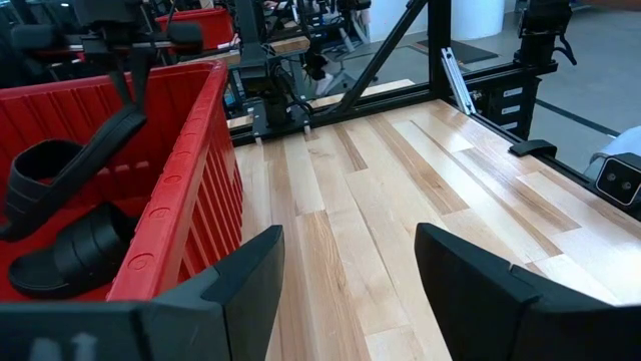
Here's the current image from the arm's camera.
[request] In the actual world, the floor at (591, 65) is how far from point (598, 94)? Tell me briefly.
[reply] The actual distance between the floor at (591, 65) and point (598, 94) is close to 81.2 centimeters.
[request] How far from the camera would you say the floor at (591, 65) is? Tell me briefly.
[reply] Measured from the camera, the floor at (591, 65) is 325.9 centimeters away.
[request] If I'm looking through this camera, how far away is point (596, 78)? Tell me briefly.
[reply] Seen from the camera, point (596, 78) lies at a depth of 298.7 centimeters.
